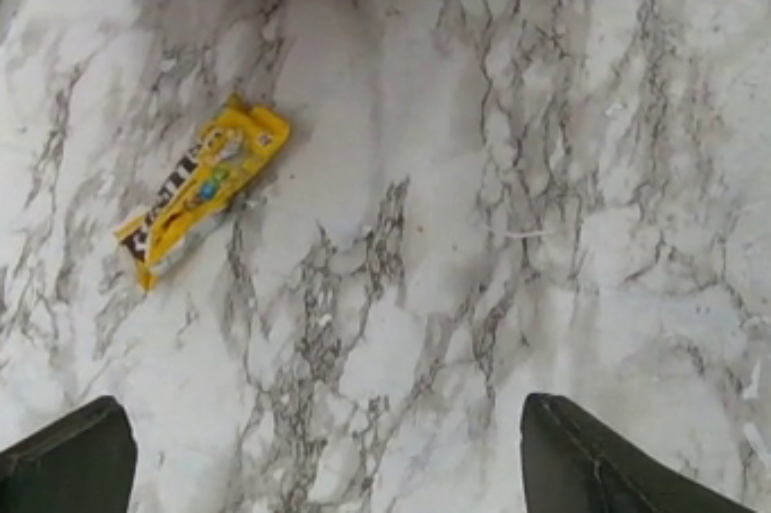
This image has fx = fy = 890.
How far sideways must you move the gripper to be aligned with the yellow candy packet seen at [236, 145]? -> Left by 6.5 centimetres
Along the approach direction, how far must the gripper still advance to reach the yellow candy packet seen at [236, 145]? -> 31.1 centimetres
